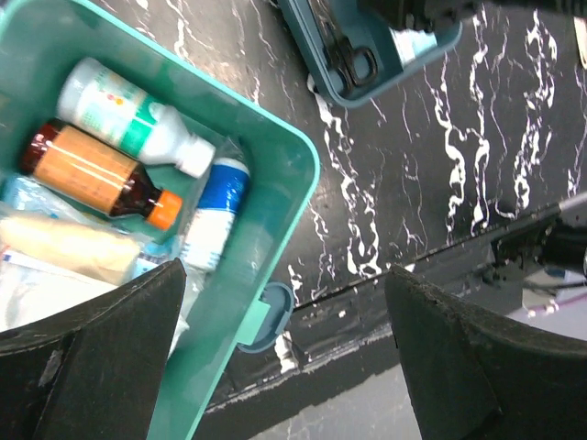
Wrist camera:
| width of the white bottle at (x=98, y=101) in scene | 1.6 inches. |
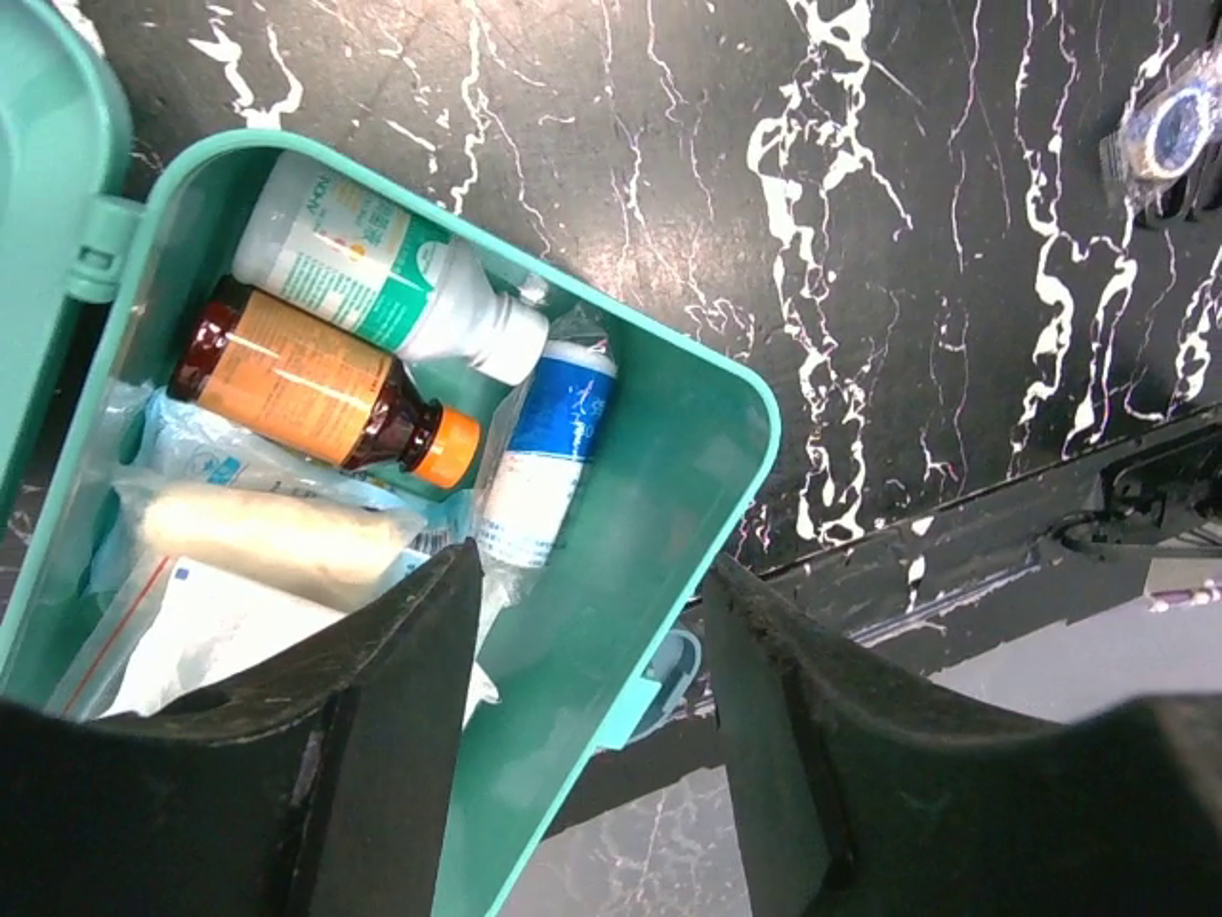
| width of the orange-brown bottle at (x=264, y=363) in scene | 1.6 inches. |
